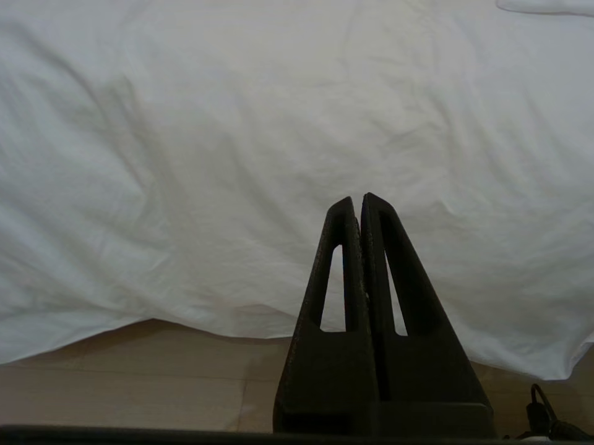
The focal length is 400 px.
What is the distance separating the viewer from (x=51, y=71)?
41.9 cm

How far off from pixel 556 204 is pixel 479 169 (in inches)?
3.04

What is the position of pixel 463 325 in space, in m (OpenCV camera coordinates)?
(0.180, 0.111, 0.426)

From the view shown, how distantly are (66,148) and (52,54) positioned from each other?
91 mm

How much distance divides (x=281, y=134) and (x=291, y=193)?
2.27 inches

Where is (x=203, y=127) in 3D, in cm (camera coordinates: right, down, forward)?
(-8.8, -9.1, 39.3)

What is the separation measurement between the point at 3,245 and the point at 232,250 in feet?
0.925

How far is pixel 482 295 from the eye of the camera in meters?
0.397

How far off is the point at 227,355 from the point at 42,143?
1.738 ft

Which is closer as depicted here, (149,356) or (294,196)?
(294,196)

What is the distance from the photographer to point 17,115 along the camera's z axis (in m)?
0.433

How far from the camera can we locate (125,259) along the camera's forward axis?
19.45 inches

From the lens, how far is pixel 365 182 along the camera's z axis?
0.387m

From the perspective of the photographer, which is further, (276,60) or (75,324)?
(75,324)

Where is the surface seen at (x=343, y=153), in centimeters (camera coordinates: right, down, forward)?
(4.4, -6.5, 38.1)

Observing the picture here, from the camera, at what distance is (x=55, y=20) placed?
0.421 metres

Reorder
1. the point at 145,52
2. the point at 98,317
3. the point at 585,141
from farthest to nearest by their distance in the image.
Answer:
the point at 98,317 → the point at 145,52 → the point at 585,141

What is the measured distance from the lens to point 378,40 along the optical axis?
39.4 cm

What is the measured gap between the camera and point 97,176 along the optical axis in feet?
1.465

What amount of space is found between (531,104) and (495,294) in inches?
7.27

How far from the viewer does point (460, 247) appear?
1.285 ft

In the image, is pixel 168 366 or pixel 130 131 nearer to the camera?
pixel 130 131

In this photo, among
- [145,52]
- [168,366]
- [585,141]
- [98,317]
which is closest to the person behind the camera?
[585,141]
